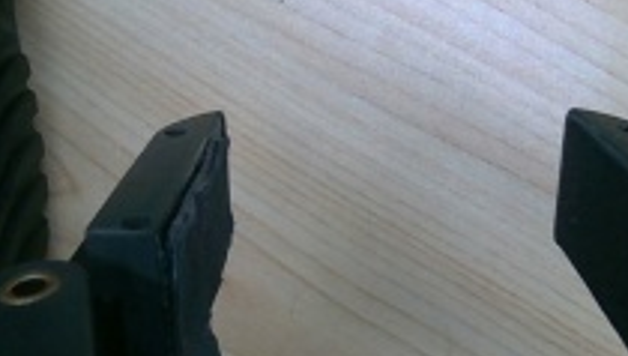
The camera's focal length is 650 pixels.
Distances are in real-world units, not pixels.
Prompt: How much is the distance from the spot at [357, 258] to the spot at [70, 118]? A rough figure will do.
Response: 75 millimeters

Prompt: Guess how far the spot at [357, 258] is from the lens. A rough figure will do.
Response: 154 millimeters

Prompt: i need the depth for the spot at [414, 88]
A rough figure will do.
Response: 160 millimeters

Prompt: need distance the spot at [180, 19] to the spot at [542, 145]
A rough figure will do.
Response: 95 millimeters

